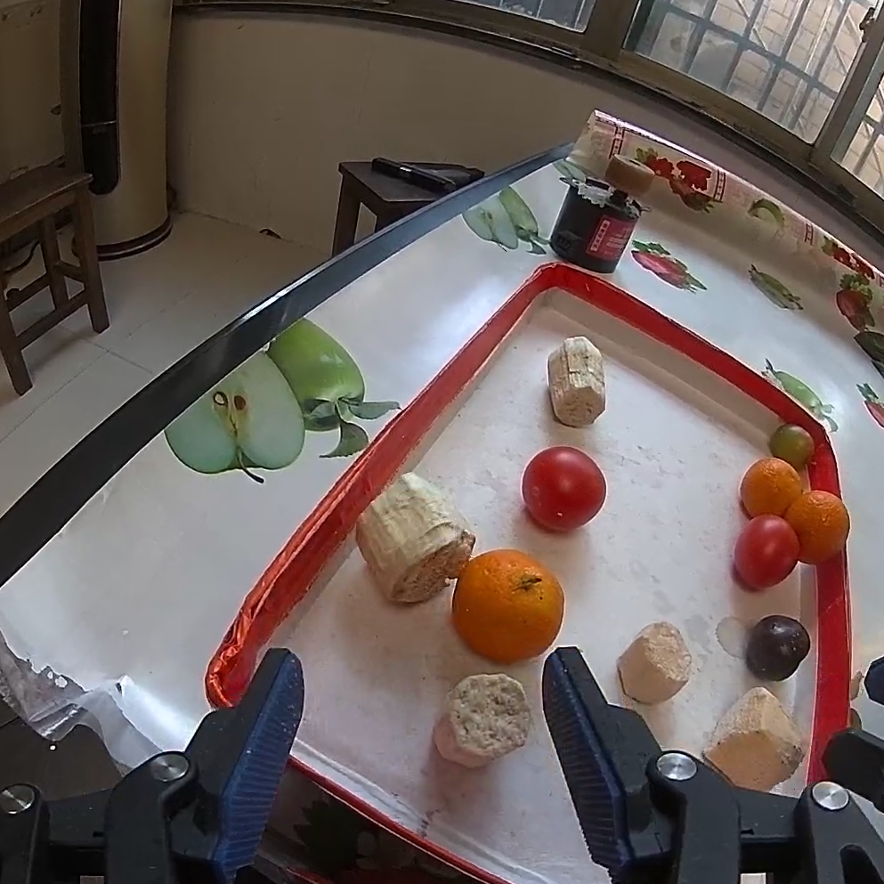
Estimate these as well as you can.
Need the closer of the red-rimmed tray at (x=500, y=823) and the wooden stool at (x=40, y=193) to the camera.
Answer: the red-rimmed tray
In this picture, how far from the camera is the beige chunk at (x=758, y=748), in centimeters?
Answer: about 14.8 centimeters
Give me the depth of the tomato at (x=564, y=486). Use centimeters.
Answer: about 19.4 centimeters
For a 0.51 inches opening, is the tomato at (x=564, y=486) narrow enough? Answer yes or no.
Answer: no
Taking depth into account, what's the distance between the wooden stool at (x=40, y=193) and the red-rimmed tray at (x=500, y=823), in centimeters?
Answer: about 149.1 centimeters
